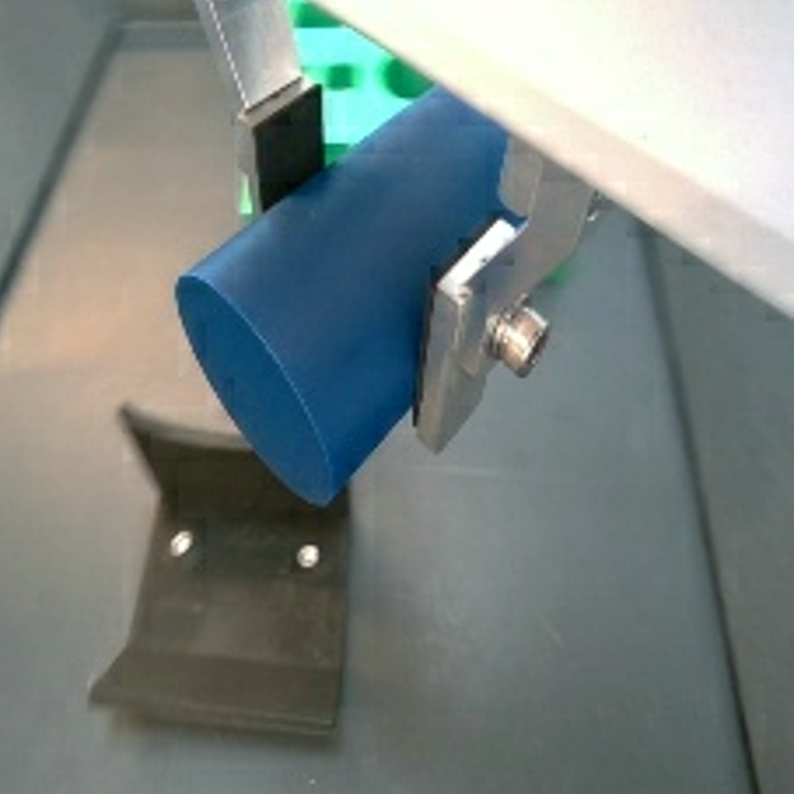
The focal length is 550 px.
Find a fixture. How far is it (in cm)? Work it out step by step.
Pixel: (236, 582)
Edge pixels: (144, 564), (343, 587)
Size in the image = √((343 − 144)² + (587 − 564)²) = 200 px
Physical size ≈ 11.7 cm
Distance from the camera = focal length × physical size / size in the image = 550 × 11.7 / 200 = 32.2 cm
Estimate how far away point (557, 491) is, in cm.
33.5
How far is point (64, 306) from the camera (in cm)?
41.6
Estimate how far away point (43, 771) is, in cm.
28.4
